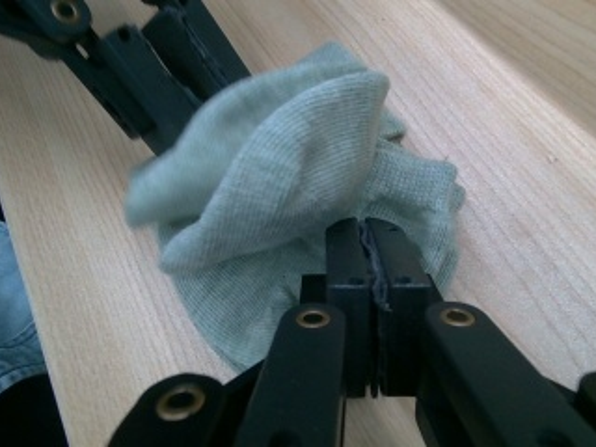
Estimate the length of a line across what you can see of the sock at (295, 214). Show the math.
Real span ~ 6.5 cm
Edge pixels: (179, 290), (401, 145)
Span in pixels = sqrt((401 - 179)**2 + (290 - 145)**2) = 265 px
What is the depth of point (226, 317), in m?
0.096
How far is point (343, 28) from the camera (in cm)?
15.3
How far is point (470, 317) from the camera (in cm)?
6.4
